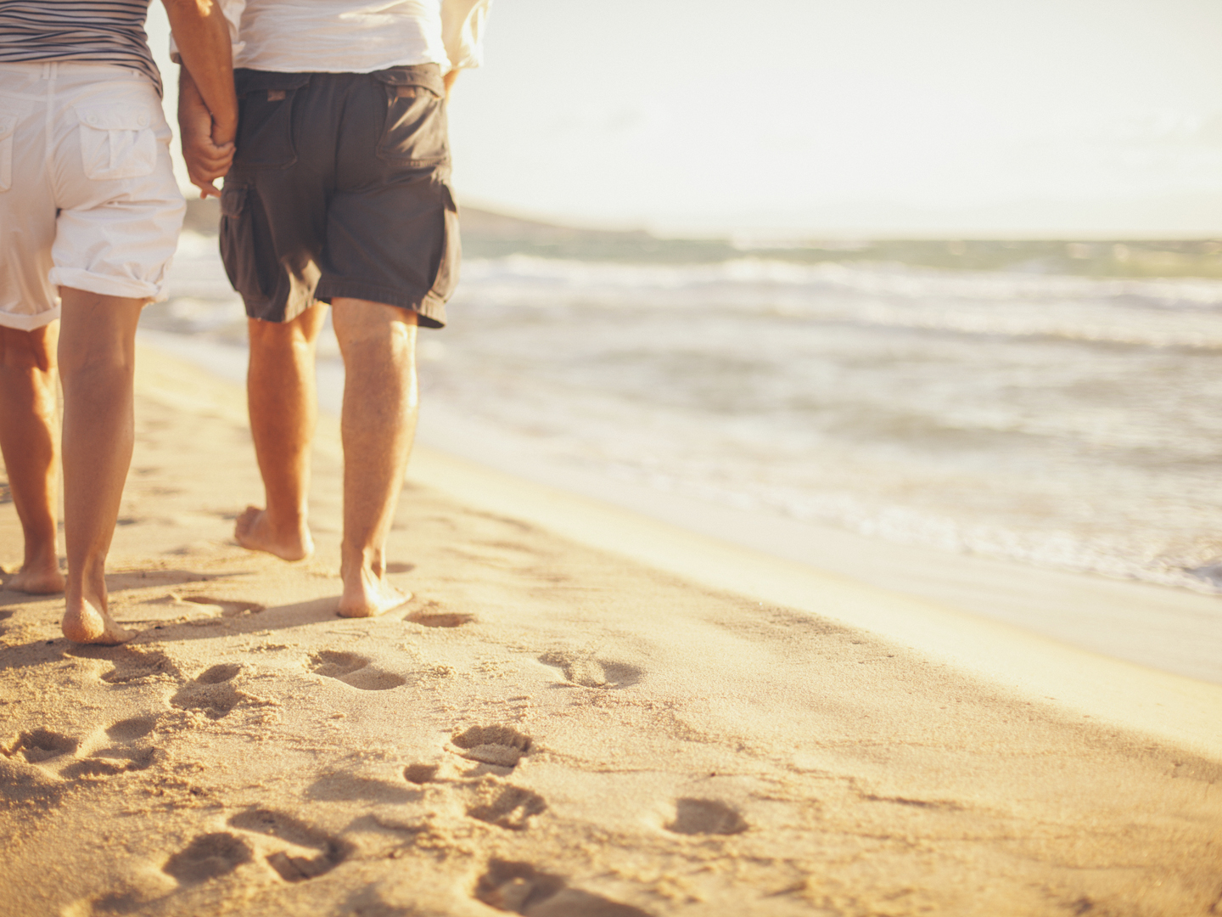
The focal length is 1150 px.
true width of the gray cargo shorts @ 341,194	0.42 metres
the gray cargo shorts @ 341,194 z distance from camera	2.13 metres
